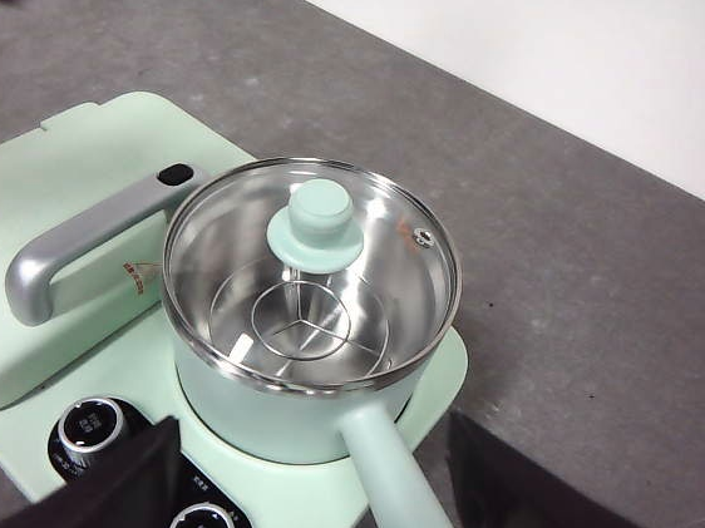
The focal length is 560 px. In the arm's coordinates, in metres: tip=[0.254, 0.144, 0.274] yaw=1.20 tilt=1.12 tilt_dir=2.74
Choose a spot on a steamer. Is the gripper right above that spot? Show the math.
Steamer: at (311, 286)
Going straight down, the gripper lands: below the picture
Error right in the picture ~ 0.006 m
Error up in the picture ~ 0.154 m
Picture right, in the arm's axes = (cos(yaw), sin(yaw)) = (cos(1.20), sin(1.20)) = (0.362, 0.932)
Picture up, in the arm's axes = (-sin(yaw), cos(yaw)) = (-0.932, 0.362)
Move = error right * picture right + error up * picture up = 0.006 * (0.362, 0.932) + 0.154 * (-0.932, 0.362) = (-0.141, 0.061) m
Goal = tip + move = (0.254, 0.144) + (-0.141, 0.061) = (0.113, 0.205) m
Distance to move = sqrt((-0.141)**2 + 0.061**2) = 0.154 m
Lined up (within 0.02 m)? 0.154 >= 0.02, so no
